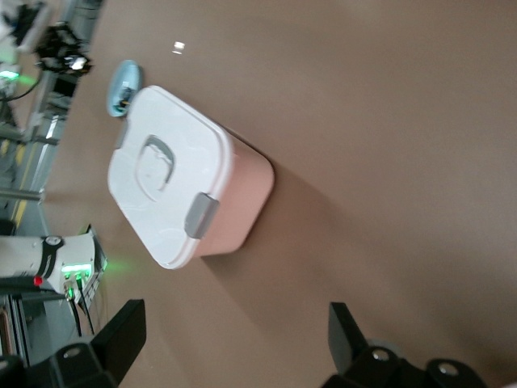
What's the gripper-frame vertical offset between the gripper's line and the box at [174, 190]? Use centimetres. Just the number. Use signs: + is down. -2.8
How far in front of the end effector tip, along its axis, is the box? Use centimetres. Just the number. 34.2
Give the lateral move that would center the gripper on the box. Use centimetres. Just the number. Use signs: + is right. -12.4
